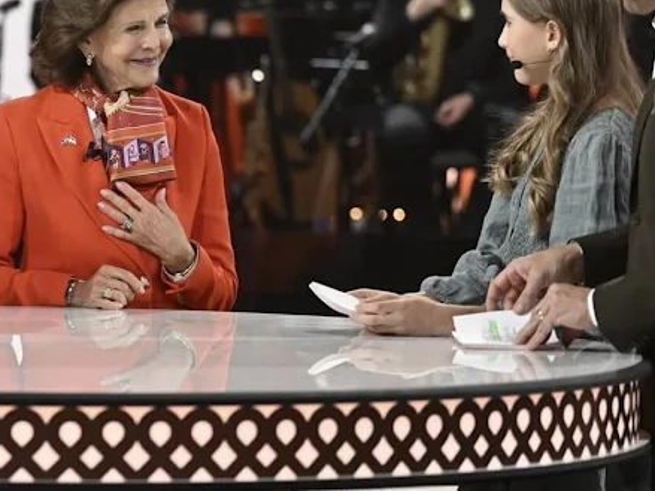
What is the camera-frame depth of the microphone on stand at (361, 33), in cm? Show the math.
Opposite edges: (348, 46), (374, 23)
Real size across the view ≈ 14.5 cm
Size in the image = √((374 − 348)² + (46 − 23)²) = 35 px
Focal length ≈ 2850 px
Distance = focal length × real size / size in the image = 2850 × 14.5 / 35 = 1180.7 cm
